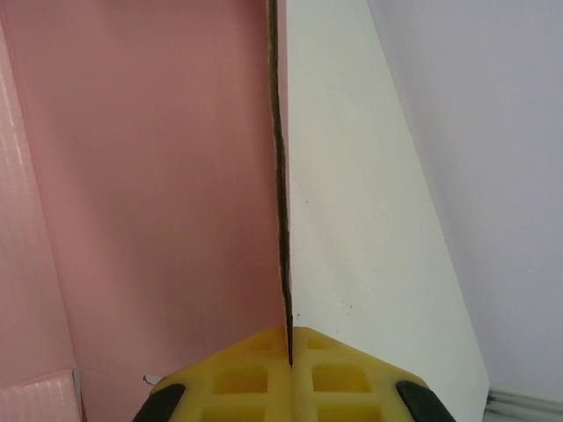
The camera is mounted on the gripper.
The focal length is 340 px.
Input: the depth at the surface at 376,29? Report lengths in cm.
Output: Roughly 47.2 centimetres.
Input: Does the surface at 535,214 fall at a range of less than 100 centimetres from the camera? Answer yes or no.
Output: Yes.
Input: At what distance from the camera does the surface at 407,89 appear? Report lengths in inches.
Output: Roughly 18.9 inches.
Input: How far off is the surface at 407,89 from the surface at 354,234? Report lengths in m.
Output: Roughly 0.256 metres.
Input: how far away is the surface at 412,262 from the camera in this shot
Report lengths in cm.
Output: Roughly 43.2 centimetres.
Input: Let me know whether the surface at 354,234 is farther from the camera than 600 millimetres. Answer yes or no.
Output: No.
